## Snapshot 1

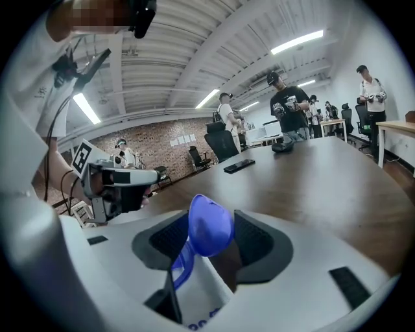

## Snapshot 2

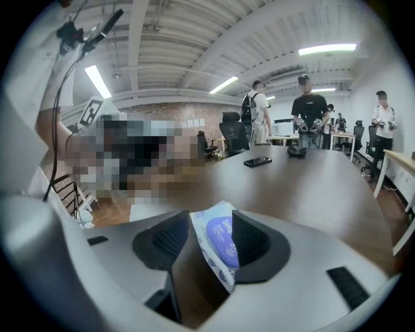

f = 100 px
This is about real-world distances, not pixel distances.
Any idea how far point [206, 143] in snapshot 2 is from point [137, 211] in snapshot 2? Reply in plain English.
Point [137, 211] in snapshot 2 lies at a distance from point [206, 143] in snapshot 2 of about 12.0 feet.
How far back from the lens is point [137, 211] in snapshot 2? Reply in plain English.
The depth of point [137, 211] in snapshot 2 is 0.9 feet.
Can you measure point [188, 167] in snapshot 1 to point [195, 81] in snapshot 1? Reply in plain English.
The estimated distance from point [195, 81] in snapshot 1 to point [188, 167] in snapshot 1 is 10.3 feet.
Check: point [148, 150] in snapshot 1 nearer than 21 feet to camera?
yep
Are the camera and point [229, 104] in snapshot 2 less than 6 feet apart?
nope
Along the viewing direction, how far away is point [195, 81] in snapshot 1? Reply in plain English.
As far as I can tell, point [195, 81] in snapshot 1 is 8.3 feet from the camera.
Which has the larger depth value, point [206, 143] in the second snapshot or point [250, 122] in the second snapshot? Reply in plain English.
Measured from the camera, the farther of point [206, 143] in the second snapshot and point [250, 122] in the second snapshot is point [206, 143] in the second snapshot.
